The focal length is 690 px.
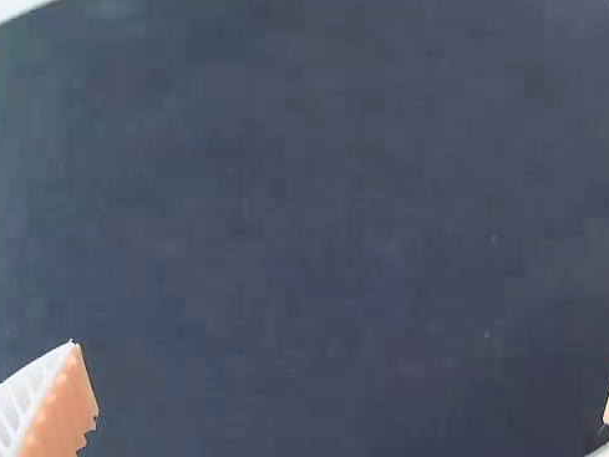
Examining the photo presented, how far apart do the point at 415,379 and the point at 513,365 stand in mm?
70

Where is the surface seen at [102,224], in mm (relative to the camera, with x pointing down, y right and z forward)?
(-4, -158, 514)

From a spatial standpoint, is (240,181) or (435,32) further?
(435,32)

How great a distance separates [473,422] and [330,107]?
0.286m

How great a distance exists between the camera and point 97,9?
653 mm

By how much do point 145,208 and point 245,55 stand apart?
18.0 centimetres

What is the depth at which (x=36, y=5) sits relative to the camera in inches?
26.20

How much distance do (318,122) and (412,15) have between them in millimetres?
171

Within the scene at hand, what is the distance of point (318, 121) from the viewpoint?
22.31 inches

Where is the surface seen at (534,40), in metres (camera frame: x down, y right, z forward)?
(-0.189, 0.225, 0.627)

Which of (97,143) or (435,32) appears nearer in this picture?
(97,143)

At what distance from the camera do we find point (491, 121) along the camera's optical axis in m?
0.569

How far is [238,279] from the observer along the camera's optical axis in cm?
48.9

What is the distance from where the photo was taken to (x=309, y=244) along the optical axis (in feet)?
1.654

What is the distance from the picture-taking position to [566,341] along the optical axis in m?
0.458

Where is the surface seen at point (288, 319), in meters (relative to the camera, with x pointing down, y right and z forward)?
(0.063, -0.011, 0.473)

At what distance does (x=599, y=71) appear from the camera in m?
0.608

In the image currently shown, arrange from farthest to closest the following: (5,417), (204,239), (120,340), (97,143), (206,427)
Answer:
(97,143) > (204,239) > (120,340) > (206,427) > (5,417)

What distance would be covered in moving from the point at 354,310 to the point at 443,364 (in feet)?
0.239

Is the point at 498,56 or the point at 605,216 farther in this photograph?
the point at 498,56

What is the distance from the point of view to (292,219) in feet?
1.693

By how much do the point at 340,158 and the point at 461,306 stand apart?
154 mm

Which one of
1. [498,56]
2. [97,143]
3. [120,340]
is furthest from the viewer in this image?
[498,56]
